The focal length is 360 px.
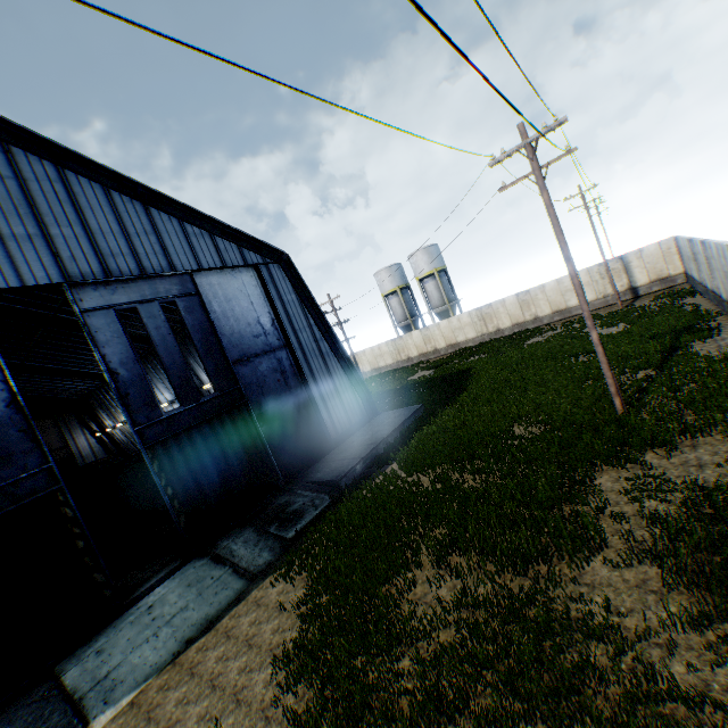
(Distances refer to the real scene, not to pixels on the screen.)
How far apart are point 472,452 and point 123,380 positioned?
12808 millimetres

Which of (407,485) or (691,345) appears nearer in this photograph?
(407,485)

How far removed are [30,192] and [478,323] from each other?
34.5m

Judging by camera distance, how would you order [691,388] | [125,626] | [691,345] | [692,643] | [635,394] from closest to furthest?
[692,643], [125,626], [691,388], [635,394], [691,345]

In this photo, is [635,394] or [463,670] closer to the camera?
[463,670]

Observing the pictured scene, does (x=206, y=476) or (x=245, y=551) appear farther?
(x=206, y=476)

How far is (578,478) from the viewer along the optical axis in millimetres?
9609

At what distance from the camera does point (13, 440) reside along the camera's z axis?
34.3 ft

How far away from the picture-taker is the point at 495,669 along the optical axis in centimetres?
588

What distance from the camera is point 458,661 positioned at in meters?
6.12

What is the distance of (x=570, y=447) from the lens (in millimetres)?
11367

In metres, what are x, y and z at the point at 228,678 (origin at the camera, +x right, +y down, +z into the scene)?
(-2.98, 6.89, 7.98)

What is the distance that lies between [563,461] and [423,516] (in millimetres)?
4402

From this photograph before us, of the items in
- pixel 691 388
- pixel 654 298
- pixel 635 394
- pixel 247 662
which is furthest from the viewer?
pixel 654 298

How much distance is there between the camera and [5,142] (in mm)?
12219

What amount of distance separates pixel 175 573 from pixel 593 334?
52.4 ft

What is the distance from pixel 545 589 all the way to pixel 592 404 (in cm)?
859

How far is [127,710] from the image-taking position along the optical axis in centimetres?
823

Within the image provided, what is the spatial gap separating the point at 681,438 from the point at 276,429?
14893 mm

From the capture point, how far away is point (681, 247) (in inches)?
958

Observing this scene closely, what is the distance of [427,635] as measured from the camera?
7.06m

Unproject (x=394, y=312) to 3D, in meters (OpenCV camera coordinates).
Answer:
(4.15, -7.13, 50.16)

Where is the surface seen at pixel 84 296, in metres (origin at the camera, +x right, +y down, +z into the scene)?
(-9.73, -2.36, 12.69)
